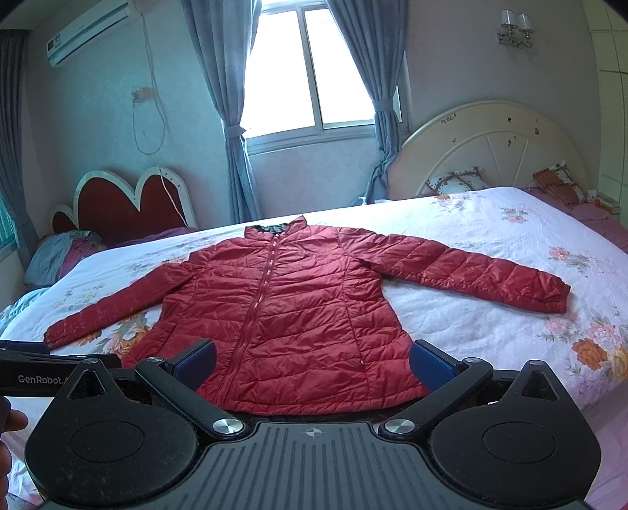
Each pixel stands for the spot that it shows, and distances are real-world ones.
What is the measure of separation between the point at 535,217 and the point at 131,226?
221.2 cm

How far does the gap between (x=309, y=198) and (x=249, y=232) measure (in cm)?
104.3

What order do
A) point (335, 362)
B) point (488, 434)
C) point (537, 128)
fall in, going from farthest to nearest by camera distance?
1. point (537, 128)
2. point (335, 362)
3. point (488, 434)

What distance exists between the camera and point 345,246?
685 millimetres

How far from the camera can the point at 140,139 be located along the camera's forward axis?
1558mm

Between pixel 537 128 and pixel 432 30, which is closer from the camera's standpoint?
pixel 432 30

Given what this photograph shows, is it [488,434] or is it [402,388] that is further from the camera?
[402,388]

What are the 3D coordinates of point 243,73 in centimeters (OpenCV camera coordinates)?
(-36.5, -106.6, 130.3)

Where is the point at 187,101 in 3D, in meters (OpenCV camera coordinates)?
(-0.765, -1.045, 1.477)

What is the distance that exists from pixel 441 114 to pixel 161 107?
1722 millimetres

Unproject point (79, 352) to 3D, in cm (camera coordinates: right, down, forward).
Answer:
(-47.7, 16.8, 45.1)

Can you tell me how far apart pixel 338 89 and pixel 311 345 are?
1630 millimetres

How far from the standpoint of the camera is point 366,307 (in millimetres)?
466

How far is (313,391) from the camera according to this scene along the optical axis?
0.325 metres

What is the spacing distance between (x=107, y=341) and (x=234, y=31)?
1.629m

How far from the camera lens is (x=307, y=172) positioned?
1716mm

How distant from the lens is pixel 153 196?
5.528 ft

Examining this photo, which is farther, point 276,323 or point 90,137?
point 90,137

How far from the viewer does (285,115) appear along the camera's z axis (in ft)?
5.233

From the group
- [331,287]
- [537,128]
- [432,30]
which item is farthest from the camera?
[537,128]

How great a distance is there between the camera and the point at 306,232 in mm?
760

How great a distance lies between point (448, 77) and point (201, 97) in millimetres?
1519

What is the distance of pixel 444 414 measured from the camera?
0.204 ft
